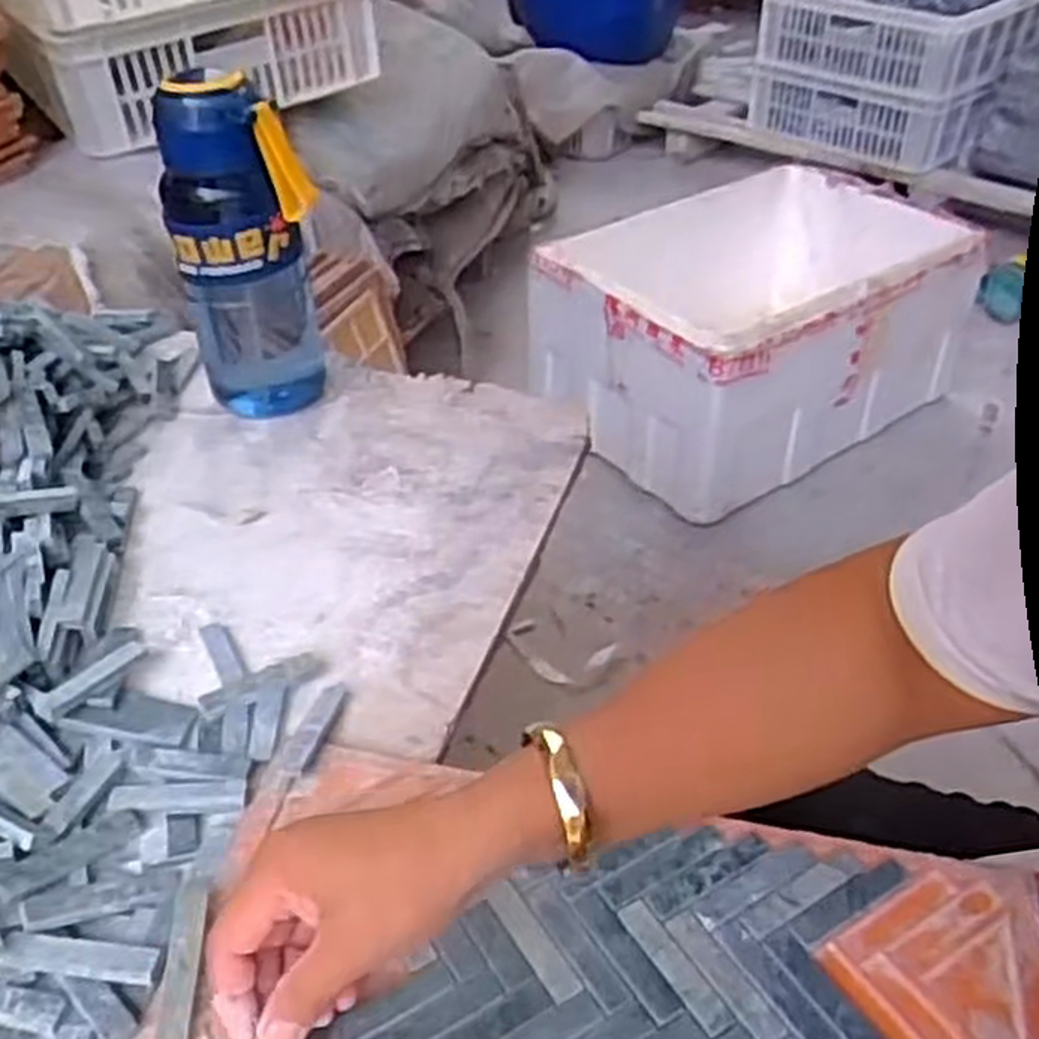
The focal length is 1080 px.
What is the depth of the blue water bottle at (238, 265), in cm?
70.9
